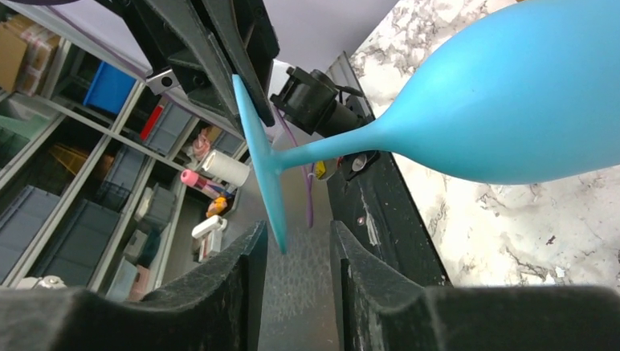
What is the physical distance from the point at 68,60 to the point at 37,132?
19.42 inches

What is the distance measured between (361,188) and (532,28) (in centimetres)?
39.3

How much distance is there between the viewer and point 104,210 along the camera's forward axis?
2073 millimetres

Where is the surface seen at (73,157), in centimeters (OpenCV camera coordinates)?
(-156.5, -11.7, 229.9)

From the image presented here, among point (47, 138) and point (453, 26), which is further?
point (47, 138)

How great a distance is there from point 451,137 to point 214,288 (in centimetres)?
10.7

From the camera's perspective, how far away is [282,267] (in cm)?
59.1

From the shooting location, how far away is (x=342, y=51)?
812mm

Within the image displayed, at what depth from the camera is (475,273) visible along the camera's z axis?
0.314 m

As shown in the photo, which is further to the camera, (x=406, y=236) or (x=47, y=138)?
(x=47, y=138)

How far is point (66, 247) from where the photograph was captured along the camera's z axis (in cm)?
179.3

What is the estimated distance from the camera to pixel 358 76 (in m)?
0.691

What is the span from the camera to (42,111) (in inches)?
88.18

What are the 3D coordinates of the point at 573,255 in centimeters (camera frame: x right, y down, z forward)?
(19.9, 6.1, 25.9)

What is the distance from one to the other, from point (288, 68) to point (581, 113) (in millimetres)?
429

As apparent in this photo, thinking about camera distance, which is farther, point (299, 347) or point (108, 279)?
point (108, 279)

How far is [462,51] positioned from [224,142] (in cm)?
244.6

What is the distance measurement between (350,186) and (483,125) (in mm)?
404

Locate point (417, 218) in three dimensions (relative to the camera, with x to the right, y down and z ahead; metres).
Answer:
(0.124, 0.050, 0.403)

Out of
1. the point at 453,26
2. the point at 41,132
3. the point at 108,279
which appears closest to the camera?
the point at 453,26

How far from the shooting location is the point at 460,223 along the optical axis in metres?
0.351

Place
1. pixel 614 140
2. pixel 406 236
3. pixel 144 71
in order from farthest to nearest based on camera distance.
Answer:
pixel 144 71 > pixel 406 236 > pixel 614 140

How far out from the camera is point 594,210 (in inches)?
10.26
